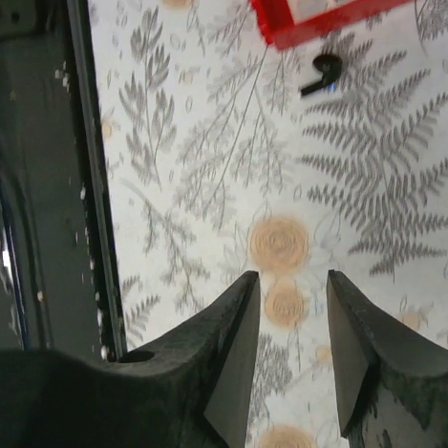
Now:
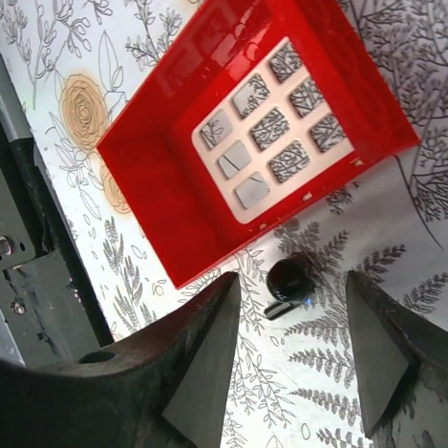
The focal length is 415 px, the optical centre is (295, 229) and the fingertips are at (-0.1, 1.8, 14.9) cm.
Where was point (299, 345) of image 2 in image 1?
[314, 120]
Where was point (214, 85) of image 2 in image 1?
out of view
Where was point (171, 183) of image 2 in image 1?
out of view
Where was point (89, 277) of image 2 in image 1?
[95, 63]
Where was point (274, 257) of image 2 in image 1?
[314, 54]
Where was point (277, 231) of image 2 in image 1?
[322, 36]
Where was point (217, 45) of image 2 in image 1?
out of view
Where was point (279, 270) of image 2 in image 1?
[319, 59]
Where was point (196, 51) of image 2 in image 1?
out of view
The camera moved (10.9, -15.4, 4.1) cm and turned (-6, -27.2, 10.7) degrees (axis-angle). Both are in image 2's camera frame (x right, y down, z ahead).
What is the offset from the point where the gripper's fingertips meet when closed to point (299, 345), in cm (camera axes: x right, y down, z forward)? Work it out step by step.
In image 1: (314, 120)
Lens distortion: small
With the camera's turn undone = (314, 120) rotated by (6, 27.2, -10.7) degrees = (506, 30)
Disparity in y = 30 − 345 = -315 px
Pixels from centre = 30 − 229 = -199 px
Depth = (focal length × move down − pixels from centre × move ahead) ÷ disparity = (415 × (-15.4) − (-199) × 4.1) ÷ (-315) = (-6391 − (-815.9)) ÷ (-315) = -5575.1 ÷ (-315) = 17.7 cm
Right of the camera = (x − centre x) × depth ÷ focal length = (299 − 295) × 17.7 ÷ 415 = 0.2 cm
Down from the camera = (y − centre y) × depth ÷ focal length = (345 − 229) × 17.7 ÷ 415 = 4.9 cm
From the fingertips = (right, down, depth) − fingertips = (0.2, 4.9, 17.7) − (-0.1, 1.8, 14.9) = (0.3, 3.1, 2.8) cm
If I closed now, would that point be between the fingertips? no
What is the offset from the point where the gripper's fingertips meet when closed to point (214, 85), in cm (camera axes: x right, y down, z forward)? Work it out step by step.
In image 1: out of view, so can't triangulate
Depth by eye ≈ 15.7 cm
Right of the camera = (x − centre x) × depth ÷ focal length = (214 − 295) × 15.7 ÷ 415 = -3.1 cm
Down from the camera = (y − centre y) × depth ÷ focal length = (85 − 229) × 15.7 ÷ 415 = -5.4 cm
From the fingertips = (right, down, depth) − fingertips = (-3.1, -5.4, 15.7) − (-0.1, 1.8, 14.9) = (-3.0, -7.2, 0.8) cm
If I closed now, would that point be between the fingertips? no
